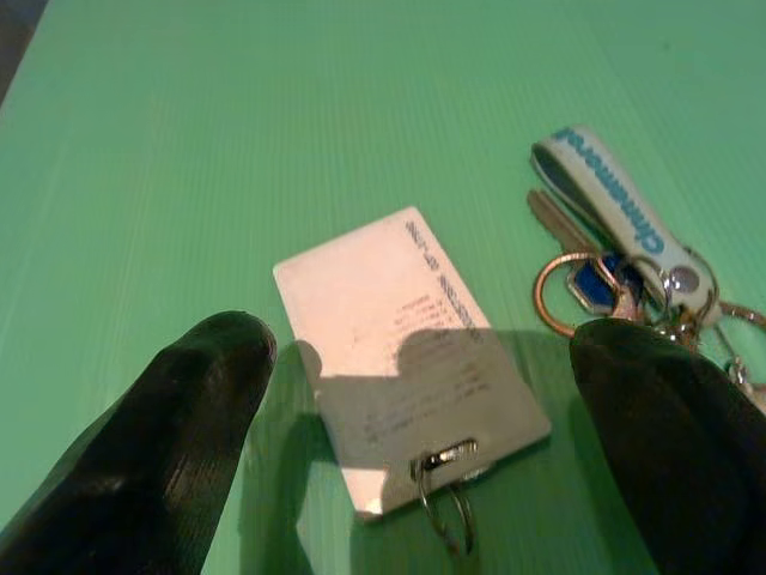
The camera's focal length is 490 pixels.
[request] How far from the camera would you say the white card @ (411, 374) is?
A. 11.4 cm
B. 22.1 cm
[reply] A.
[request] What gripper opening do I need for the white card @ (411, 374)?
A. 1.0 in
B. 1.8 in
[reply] B.
